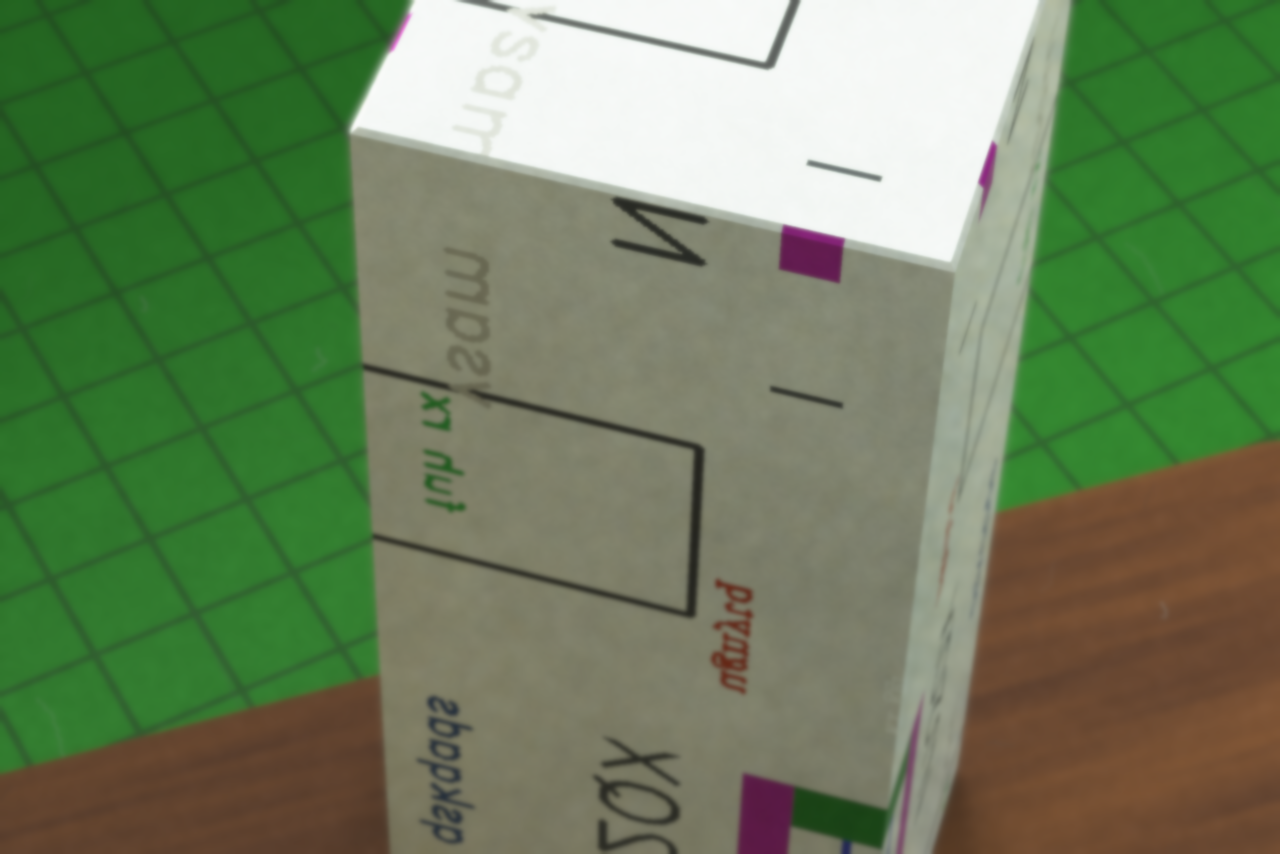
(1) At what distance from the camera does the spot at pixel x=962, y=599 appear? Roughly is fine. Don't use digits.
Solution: five hundred fifty-five millimetres
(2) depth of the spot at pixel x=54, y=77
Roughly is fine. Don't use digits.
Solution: seven hundred forty-one millimetres
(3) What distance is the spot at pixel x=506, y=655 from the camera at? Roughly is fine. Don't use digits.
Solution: five hundred eleven millimetres
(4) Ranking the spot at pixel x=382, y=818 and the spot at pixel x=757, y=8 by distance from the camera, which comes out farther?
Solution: the spot at pixel x=382, y=818
